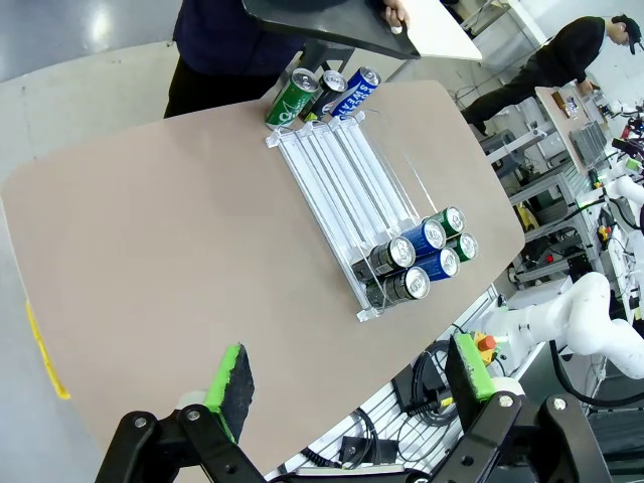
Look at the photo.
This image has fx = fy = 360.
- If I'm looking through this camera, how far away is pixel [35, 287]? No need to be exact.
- 16 inches
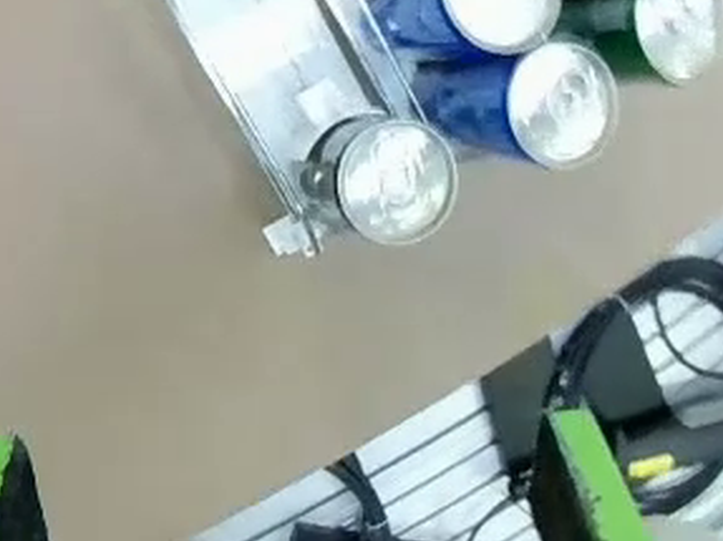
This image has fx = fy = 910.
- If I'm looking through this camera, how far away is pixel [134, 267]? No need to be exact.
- 19 inches
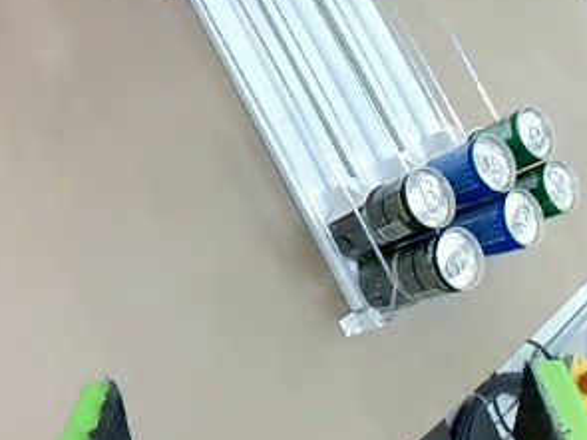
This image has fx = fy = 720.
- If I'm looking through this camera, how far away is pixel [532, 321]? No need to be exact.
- 31 inches
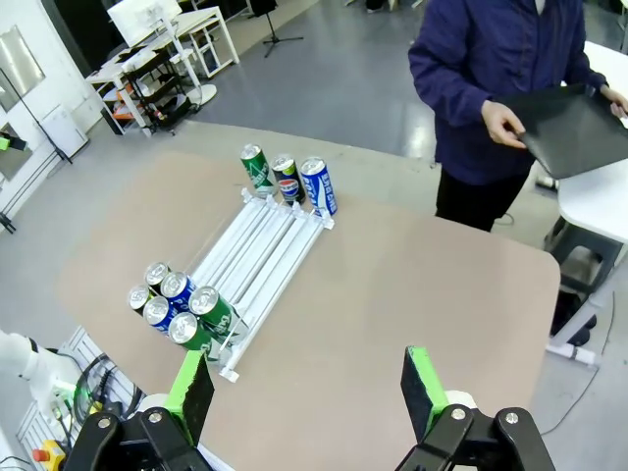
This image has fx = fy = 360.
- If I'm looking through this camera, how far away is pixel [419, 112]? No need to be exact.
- 86 inches
